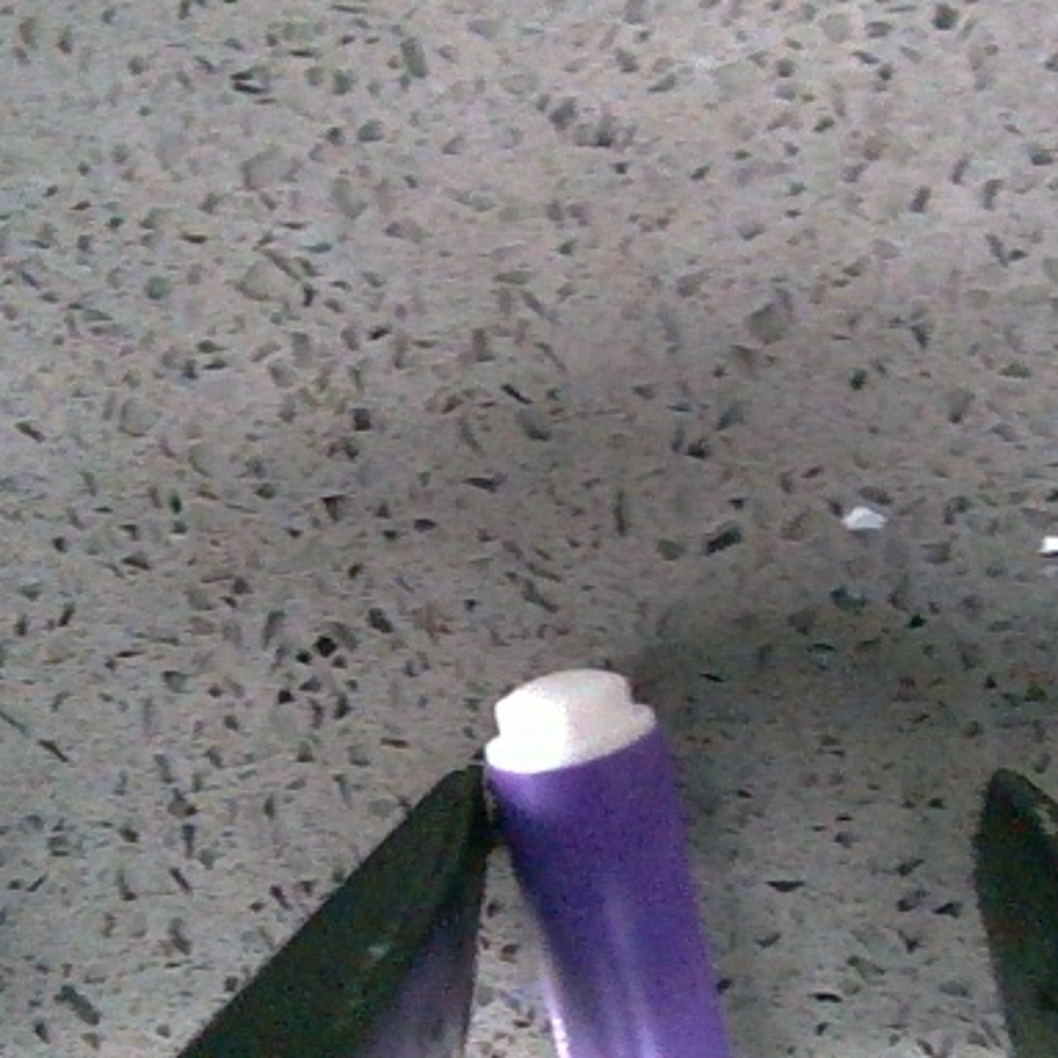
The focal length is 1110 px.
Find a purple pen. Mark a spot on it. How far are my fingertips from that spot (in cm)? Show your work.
Where the fingertips would meet: pixel (717, 814), depth ≈ 10.2 cm
Purple pen: pixel (581, 772), depth ≈ 9.0 cm
Forward = object depth - fingertip depth = 9.0 - 10.2 = -1.2 cm
Right of the fingertips ≈ -1.2 cm
Down from the fingertips ≈ -0.6 cm
Straight-line distance = √(forward² + right² + down²) = √((-1.2)² + (-1.2)² + (-0.6)²) = 1.8 cm
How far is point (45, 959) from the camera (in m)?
0.109
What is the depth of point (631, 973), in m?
0.092
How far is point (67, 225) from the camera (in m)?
0.104
